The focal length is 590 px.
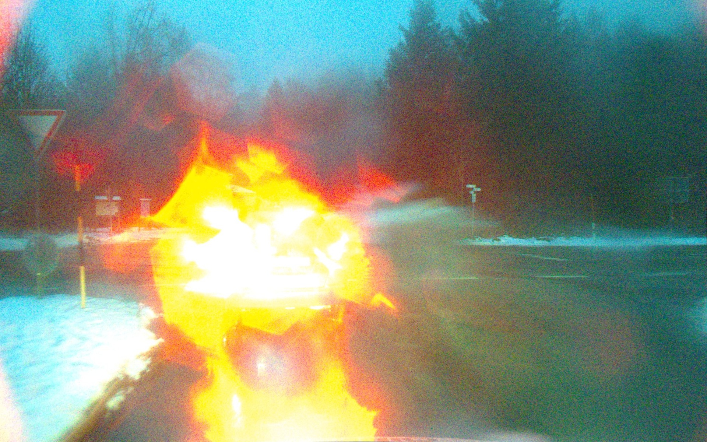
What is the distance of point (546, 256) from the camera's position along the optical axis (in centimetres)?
1987

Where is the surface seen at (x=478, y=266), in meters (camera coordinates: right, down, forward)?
(3.33, 1.31, 16.63)

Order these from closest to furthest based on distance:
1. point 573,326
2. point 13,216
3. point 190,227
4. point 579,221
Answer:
point 573,326, point 13,216, point 579,221, point 190,227

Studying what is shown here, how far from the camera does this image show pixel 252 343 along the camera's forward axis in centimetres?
743

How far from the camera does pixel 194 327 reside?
7.83 meters

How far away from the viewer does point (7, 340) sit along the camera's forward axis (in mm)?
6013

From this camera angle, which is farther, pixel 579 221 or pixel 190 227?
pixel 190 227

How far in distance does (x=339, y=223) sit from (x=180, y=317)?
2.50m

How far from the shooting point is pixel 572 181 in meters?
44.6

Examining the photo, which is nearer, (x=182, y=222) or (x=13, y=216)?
(x=13, y=216)

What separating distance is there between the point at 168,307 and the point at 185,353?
3.27 meters

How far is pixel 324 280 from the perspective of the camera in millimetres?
7811

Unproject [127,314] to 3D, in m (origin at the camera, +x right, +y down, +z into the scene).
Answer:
(-3.21, 1.28, 8.23)

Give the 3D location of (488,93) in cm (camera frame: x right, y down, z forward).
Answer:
(887, -807, 4069)

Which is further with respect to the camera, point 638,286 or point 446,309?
point 638,286

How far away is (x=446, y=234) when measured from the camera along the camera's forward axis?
107 ft

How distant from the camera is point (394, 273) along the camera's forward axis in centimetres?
1489

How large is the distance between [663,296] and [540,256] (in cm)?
838

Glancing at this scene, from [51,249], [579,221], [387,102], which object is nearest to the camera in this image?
[51,249]

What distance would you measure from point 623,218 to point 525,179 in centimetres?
722

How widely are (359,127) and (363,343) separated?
41090mm

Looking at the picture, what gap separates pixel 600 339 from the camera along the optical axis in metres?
7.27

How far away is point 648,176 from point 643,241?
358 inches
